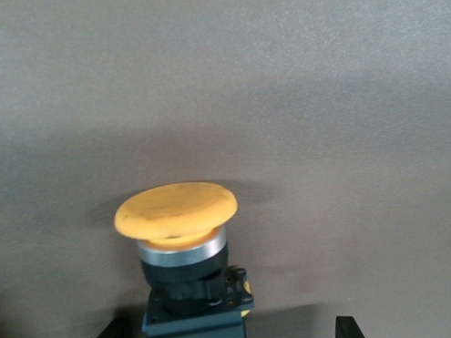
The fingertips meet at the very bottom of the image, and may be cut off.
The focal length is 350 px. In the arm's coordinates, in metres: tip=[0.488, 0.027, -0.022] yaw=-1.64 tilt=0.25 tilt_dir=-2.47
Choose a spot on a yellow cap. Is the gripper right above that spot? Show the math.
Yellow cap: pixel (179, 216)
Spot straight below the gripper: (236, 325)
Gap right in the picture ≈ -0.019 m
Gap up in the picture ≈ 0.069 m
Picture right, in the arm's axes = (cos(yaw), sin(yaw)) = (cos(-1.64), sin(-1.64)) = (-0.069, -0.998)
Picture up, in the arm's axes = (-sin(yaw), cos(yaw)) = (0.998, -0.069)
Move = gap right × picture right + gap up × picture up = -0.019 × (-0.069, -0.998) + 0.069 × (0.998, -0.069) = (0.070, 0.014) m
Goal = tip + move = (0.488, 0.027) + (0.070, 0.014) = (0.558, 0.041) m
Distance to move = √(0.070² + 0.014²) = 0.071 m
Lined up (within 0.02 m)? 0.071 ≥ 0.02, so no
